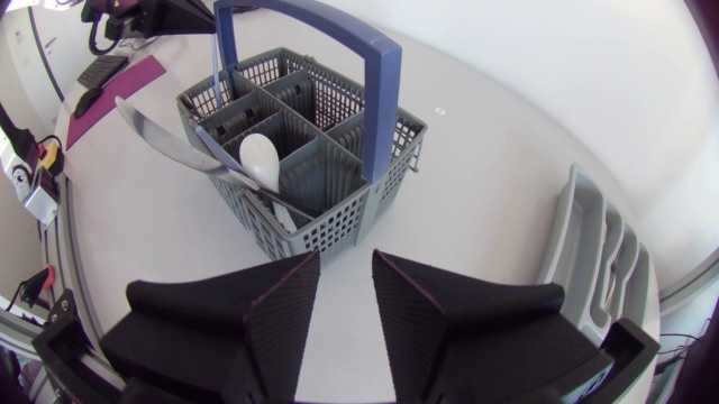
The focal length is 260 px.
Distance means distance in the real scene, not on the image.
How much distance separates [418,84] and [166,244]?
0.50m

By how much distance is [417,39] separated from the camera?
24.31 inches

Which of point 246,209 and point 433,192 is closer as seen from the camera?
point 246,209

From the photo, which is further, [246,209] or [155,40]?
[155,40]

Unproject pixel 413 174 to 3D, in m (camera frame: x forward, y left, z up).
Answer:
(0.331, -0.086, 0.020)

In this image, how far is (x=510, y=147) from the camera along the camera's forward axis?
1.267ft

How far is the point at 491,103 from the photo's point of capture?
46.0 cm

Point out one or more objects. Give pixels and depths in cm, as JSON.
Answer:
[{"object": "white spoon", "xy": [261, 157], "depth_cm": 16.9}]

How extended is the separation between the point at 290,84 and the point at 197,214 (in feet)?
0.63

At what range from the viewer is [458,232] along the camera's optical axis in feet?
0.94

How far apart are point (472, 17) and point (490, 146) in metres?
0.37

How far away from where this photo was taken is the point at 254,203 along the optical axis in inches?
6.43

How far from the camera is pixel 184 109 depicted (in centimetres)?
20.6

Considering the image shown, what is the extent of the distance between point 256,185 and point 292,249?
0.05 metres

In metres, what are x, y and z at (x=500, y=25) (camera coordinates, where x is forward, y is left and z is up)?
(0.433, -0.358, 0.389)

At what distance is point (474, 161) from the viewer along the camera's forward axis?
1.170 ft

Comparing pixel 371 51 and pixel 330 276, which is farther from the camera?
pixel 330 276

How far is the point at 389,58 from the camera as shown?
0.11 metres
